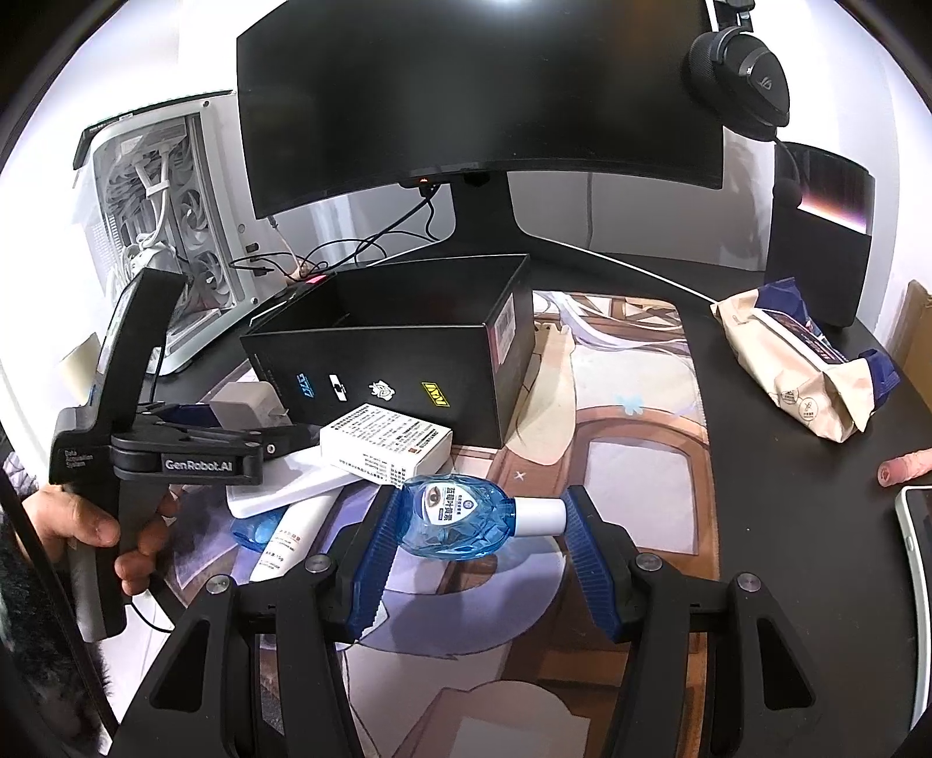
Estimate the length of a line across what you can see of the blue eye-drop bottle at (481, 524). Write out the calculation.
Actual span ≈ 2.5 cm
Opposite edges: (478, 557), (486, 480)
Apparent span = √((486 - 478)² + (557 - 480)²) = 77 px
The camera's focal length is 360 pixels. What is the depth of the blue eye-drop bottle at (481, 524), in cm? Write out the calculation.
Distance from the camera = focal length × actual span / apparent span = 360 × 2.5 / 77 = 11.7 cm
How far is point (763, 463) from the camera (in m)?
0.153
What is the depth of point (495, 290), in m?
0.253
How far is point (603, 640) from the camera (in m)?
0.105
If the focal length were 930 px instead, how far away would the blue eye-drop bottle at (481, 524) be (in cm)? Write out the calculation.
Distance from the camera = focal length × actual span / apparent span = 930 × 2.5 / 77 = 30.2 cm
